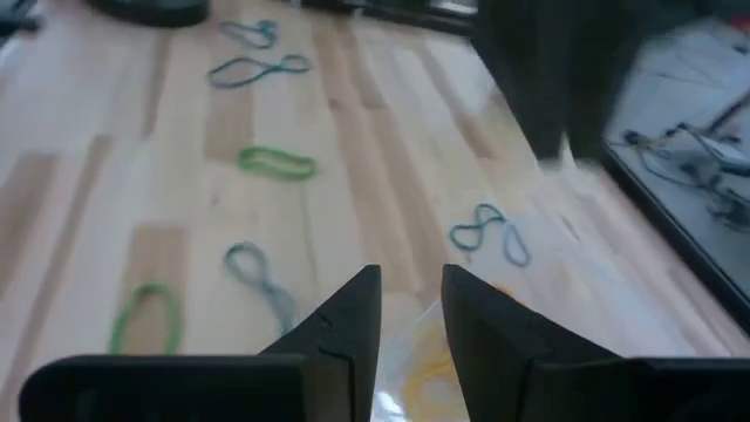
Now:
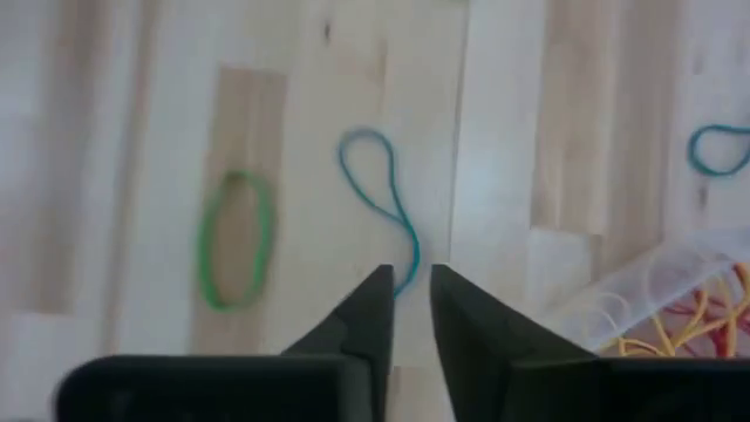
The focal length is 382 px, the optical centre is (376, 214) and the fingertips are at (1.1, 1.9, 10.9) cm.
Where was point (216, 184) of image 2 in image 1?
[128, 299]
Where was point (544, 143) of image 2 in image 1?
[367, 244]
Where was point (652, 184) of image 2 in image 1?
[440, 258]
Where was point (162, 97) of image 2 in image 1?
[82, 245]
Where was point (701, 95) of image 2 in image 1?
[445, 213]
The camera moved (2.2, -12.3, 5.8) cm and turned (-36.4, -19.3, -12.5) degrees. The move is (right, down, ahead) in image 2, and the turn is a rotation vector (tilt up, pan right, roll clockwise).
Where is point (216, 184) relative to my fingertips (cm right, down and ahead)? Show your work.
Same point in image 1: (128, 299)
Lens distortion: small
Corrected for the turn = (128, 299) rotated by (36.4, 19.3, 12.5) degrees = (285, 8)
Disparity in y = 8 − 184 = -176 px
Pixels from centre = 8 − 214 = -206 px
Depth = (focal length × move down − pixels from centre × move ahead) / disparity = (382 × (-12.3) − (-206) × 5.8) / (-176) = (-4698.6 − (-1194.8)) / (-176) = -3503.8 / (-176) = 19.9 cm
Right of the camera = (x − centre x) × depth / focal length = (216 − 376) × 19.9 / 382 = -8.3 cm
Down from the camera = (y − centre y) × depth / focal length = (184 − 214) × 19.9 / 382 = -1.6 cm
From the fingertips = (right, down, depth) − fingertips = (-8.3, -1.6, 19.9) − (1.1, 1.9, 10.9) = (-9.4, -3.5, 9.0) cm
Between the fingers? no
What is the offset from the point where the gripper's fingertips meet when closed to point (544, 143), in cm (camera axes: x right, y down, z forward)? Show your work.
Same point in image 1: (367, 244)
Lens distortion: small
Corrected for the turn = (367, 244) rotated by (36.4, 19.3, 12.5) degrees = (538, -17)
Disparity in y = -17 − 143 = -160 px
Pixels from centre = -17 − 214 = -231 px
Depth = (focal length × move down − pixels from centre × move ahead) / disparity = (382 × (-12.3) − (-231) × 5.8) / (-160) = (-4698.6 − (-1339.8)) / (-160) = -3358.8 / (-160) = 21.0 cm
Right of the camera = (x − centre x) × depth / focal length = (544 − 376) × 21.0 / 382 = 9.2 cm
Down from the camera = (y − centre y) × depth / focal length = (143 − 214) × 21.0 / 382 = -3.9 cm
From the fingertips = (right, down, depth) − fingertips = (9.2, -3.9, 21.0) − (1.1, 1.9, 10.9) = (8.1, -5.8, 10.1) cm
Between the fingers? no
